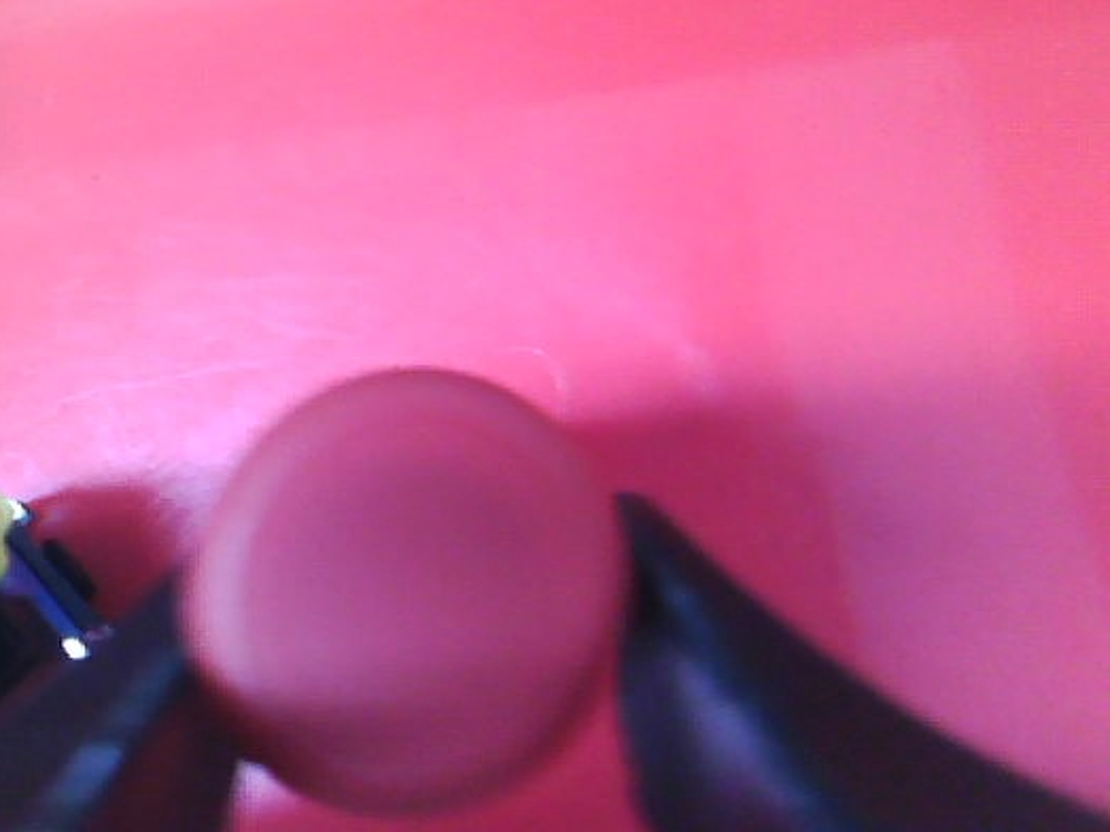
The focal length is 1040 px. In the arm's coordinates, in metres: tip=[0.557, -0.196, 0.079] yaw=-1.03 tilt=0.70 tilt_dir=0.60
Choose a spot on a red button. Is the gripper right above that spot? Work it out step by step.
Red button: at (412, 610)
Spot straight below the gripper: (450, 584)
Error right in the image ≈ -0.001 m
Error up in the image ≈ -0.004 m
Image right, in the arm's axes = (cos(yaw), sin(yaw)) = (cos(-1.03), sin(-1.03)) = (0.515, -0.857)
Image up, in the arm's axes = (-sin(yaw), cos(yaw)) = (0.857, 0.515)
Move = error right * image right + error up * image up = -0.001 * (0.515, -0.857) + (-0.004) * (0.857, 0.515) = (-0.004, -0.001) m
New position = tip + move = (0.557, -0.196) + (-0.004, -0.001) = (0.553, -0.197) m
Distance to move = sqrt((-0.004)^2 + (-0.001)^2) = 0.004 m
Lined up (within 0.02 m)? 0.004 < 0.02, so yes
